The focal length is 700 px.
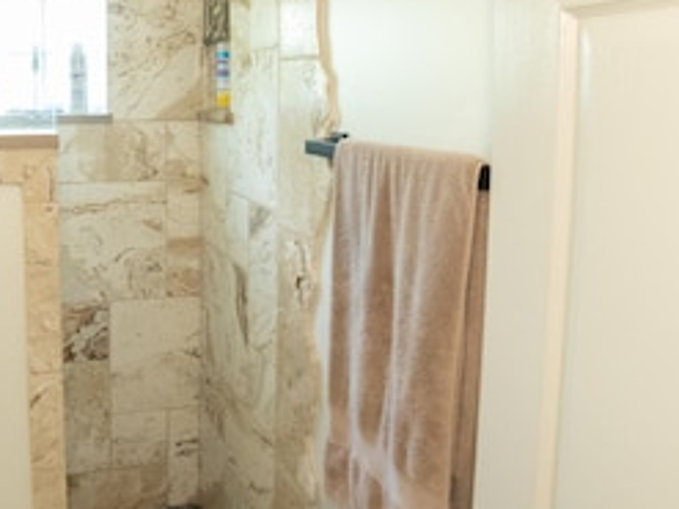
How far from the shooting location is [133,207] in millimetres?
2436

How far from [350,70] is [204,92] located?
3.49 feet

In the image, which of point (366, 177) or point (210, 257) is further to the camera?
point (210, 257)

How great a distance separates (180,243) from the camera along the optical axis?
8.33 feet

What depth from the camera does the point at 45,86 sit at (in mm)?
1762

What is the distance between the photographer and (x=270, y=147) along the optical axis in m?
1.92

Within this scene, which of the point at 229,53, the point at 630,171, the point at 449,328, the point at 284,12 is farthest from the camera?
the point at 229,53

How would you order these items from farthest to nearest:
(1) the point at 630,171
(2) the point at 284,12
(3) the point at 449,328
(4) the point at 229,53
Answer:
(4) the point at 229,53, (2) the point at 284,12, (3) the point at 449,328, (1) the point at 630,171

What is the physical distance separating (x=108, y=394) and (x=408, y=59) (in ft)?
5.85

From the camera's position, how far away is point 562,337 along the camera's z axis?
87 cm

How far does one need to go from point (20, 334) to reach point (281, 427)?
76cm

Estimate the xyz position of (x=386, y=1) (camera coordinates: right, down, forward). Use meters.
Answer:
(0.08, -0.49, 1.36)

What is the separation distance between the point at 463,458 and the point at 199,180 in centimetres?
157

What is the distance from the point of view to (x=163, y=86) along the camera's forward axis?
2397 millimetres

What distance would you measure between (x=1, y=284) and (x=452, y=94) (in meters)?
1.06

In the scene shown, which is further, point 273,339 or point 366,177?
point 273,339

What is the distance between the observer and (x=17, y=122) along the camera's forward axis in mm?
1630

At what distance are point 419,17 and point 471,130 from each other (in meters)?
0.25

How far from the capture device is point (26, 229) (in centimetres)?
151

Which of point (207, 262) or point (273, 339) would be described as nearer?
point (273, 339)

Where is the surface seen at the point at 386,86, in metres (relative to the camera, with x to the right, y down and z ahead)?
(0.08, -0.33, 1.39)

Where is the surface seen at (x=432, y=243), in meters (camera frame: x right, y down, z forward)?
(0.13, -0.03, 1.15)

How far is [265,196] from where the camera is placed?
1976 mm
